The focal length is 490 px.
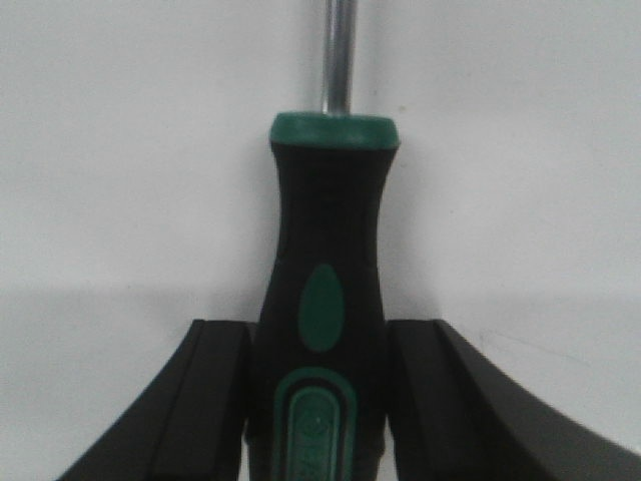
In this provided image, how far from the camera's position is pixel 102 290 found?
12.2 cm

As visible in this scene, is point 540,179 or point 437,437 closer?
point 437,437

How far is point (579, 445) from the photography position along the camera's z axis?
6.4cm

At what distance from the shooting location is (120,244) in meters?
0.120

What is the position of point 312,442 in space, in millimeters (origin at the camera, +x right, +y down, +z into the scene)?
(-1, 43, 98)

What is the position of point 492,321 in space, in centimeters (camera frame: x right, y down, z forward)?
(4.3, 2.4, 12.4)

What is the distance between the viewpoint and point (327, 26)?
108mm

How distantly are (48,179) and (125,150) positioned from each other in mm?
20

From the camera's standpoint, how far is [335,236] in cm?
9.7

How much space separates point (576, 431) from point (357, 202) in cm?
5.1

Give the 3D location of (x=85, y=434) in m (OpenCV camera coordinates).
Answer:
(-0.060, 0.054, 0.128)

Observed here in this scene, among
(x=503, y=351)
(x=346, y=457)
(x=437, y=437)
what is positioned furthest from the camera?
(x=503, y=351)

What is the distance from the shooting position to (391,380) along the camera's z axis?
3.97 inches

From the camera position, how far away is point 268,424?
99mm

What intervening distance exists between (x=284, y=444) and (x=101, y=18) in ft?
0.323

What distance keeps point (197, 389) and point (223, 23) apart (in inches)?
3.01

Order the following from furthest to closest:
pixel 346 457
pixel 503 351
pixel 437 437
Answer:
pixel 503 351, pixel 346 457, pixel 437 437

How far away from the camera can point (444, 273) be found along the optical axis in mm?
122

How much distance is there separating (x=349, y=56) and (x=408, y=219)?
0.040 metres

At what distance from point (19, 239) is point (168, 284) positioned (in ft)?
0.120

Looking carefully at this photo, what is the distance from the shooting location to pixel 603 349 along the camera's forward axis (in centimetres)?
12.6

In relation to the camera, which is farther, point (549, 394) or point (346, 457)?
point (549, 394)

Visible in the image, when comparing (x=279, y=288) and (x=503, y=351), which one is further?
(x=503, y=351)
